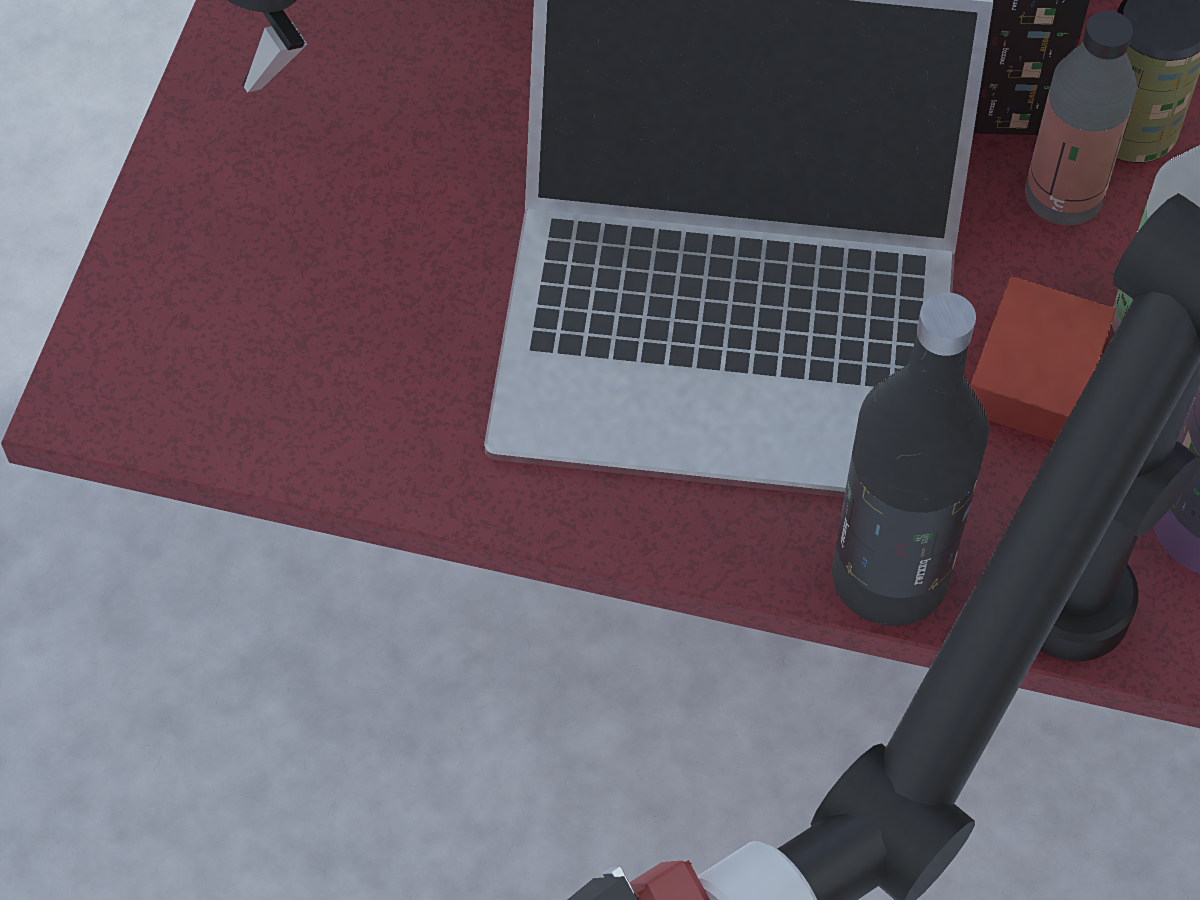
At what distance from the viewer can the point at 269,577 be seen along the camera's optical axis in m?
2.523

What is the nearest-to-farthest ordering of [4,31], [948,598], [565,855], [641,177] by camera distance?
[948,598], [641,177], [565,855], [4,31]

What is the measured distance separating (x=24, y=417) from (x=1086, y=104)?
74.0cm

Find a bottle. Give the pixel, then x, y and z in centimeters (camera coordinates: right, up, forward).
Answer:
(912, 475), at (17.9, -1.5, 137.3)

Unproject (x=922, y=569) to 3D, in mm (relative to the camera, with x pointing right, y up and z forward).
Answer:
(198, -73, 1470)

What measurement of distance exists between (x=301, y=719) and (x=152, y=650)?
0.581ft

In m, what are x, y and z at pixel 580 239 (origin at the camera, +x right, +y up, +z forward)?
(-0.014, 0.147, 1.673)

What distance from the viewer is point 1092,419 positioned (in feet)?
3.959

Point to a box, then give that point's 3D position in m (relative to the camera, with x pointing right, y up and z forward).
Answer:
(1039, 357), at (0.293, 0.062, 1.596)

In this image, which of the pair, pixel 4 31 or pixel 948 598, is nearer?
pixel 948 598

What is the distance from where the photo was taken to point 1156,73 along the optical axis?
5.358 ft

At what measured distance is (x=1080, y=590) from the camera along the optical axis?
57.87 inches

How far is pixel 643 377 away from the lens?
5.303 feet

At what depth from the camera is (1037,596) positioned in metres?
1.208

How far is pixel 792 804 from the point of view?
2.392 metres

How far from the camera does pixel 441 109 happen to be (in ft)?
5.736

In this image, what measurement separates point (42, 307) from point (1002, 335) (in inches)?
55.75

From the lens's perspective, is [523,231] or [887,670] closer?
[523,231]

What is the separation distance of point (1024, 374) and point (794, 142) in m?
0.224
